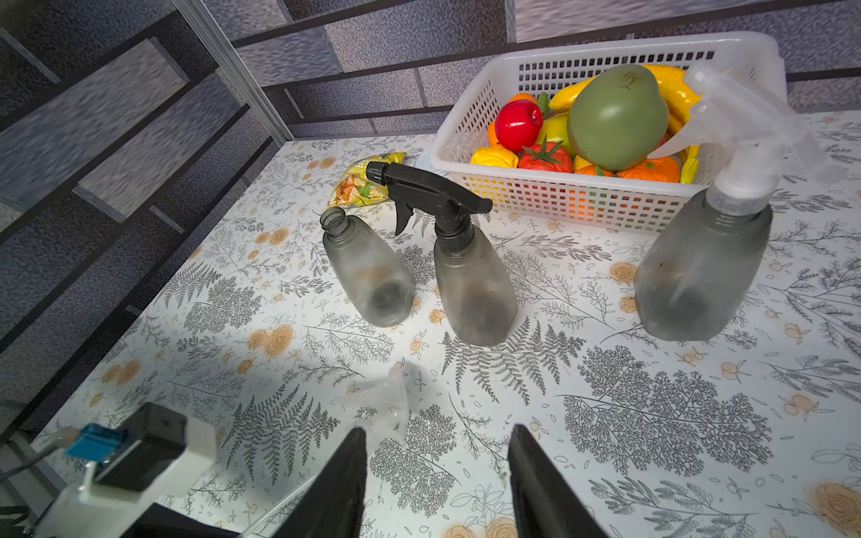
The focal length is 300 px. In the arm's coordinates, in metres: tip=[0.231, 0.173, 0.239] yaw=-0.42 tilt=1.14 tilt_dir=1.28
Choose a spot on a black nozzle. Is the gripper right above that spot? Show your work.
Black nozzle: at (431, 193)
Going straight down, the gripper lands at: (507, 495)
Error right in the picture: about -0.013 m
Error up in the picture: about 0.153 m
Picture right, in the arm's axes = (cos(yaw), sin(yaw)) = (cos(-0.42), sin(-0.42)) = (0.913, -0.408)
Picture up, in the arm's axes = (-sin(yaw), cos(yaw)) = (0.408, 0.913)
Move = error right * picture right + error up * picture up = -0.013 * (0.913, -0.408) + 0.153 * (0.408, 0.913) = (0.051, 0.145) m
Goal = tip + move = (0.231, 0.173) + (0.051, 0.145) = (0.282, 0.318) m
Distance to move = sqrt(0.051^2 + 0.145^2) = 0.154 m
Lined up (within 0.02 m)? 0.154 >= 0.02, so no
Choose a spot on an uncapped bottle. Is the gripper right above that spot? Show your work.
Uncapped bottle: at (366, 270)
Going straight down, the gripper lands at: (507, 495)
Error right in the picture: about -0.116 m
Error up in the picture: about 0.183 m
Picture right, in the arm's axes = (cos(yaw), sin(yaw)) = (cos(-0.42), sin(-0.42)) = (0.913, -0.408)
Picture up, in the arm's axes = (-sin(yaw), cos(yaw)) = (0.408, 0.913)
Move = error right * picture right + error up * picture up = -0.116 * (0.913, -0.408) + 0.183 * (0.408, 0.913) = (-0.031, 0.214) m
Goal = tip + move = (0.231, 0.173) + (-0.031, 0.214) = (0.200, 0.387) m
Distance to move = sqrt((-0.031)^2 + 0.214^2) = 0.216 m
Lined up (within 0.02 m)? 0.216 >= 0.02, so no
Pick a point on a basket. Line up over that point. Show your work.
Basket: at (582, 205)
Going straight down, the gripper lands at: (507, 495)
Error right in the picture: about 0.128 m
Error up in the picture: about 0.259 m
Picture right, in the arm's axes = (cos(yaw), sin(yaw)) = (cos(-0.42), sin(-0.42)) = (0.913, -0.408)
Picture up, in the arm's axes = (-sin(yaw), cos(yaw)) = (0.408, 0.913)
Move = error right * picture right + error up * picture up = 0.128 * (0.913, -0.408) + 0.259 * (0.408, 0.913) = (0.223, 0.184) m
Goal = tip + move = (0.231, 0.173) + (0.223, 0.184) = (0.454, 0.357) m
Distance to move = sqrt(0.223^2 + 0.184^2) = 0.289 m
Lined up to begin with (within 0.02 m)? 0.289 >= 0.02, so no
